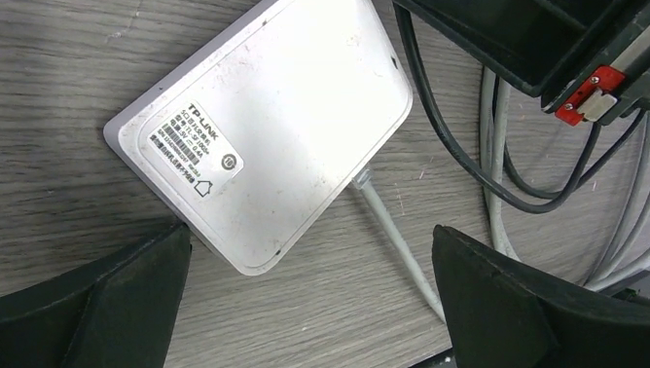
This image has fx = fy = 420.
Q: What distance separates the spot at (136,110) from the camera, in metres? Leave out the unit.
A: 0.117
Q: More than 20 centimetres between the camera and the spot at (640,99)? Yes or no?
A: No.
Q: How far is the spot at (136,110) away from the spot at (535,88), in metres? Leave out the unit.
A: 0.121
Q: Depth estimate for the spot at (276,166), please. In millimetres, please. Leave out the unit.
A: 141
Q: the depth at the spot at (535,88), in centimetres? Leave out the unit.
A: 13.4
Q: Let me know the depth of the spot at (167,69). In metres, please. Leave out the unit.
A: 0.139
